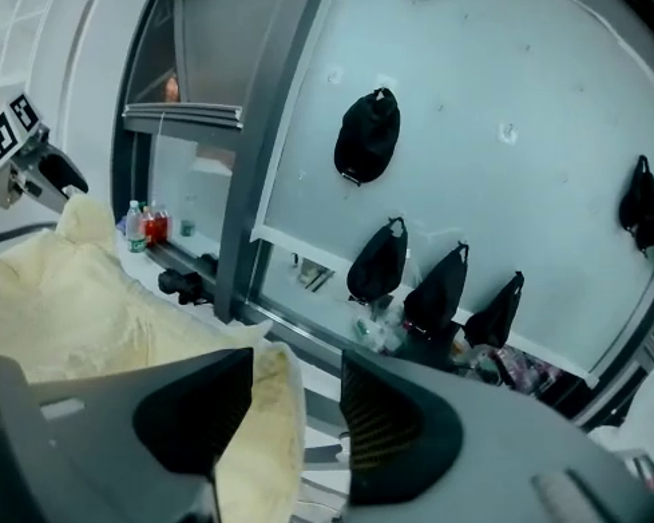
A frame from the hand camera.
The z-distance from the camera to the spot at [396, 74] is 16 inches.
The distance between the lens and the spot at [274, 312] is 31 inches.
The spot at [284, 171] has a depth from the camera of 22 inches.
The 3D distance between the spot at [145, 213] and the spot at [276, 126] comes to 37 inches.
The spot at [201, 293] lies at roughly 30 inches from the camera.
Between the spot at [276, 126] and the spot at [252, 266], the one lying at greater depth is the spot at [252, 266].
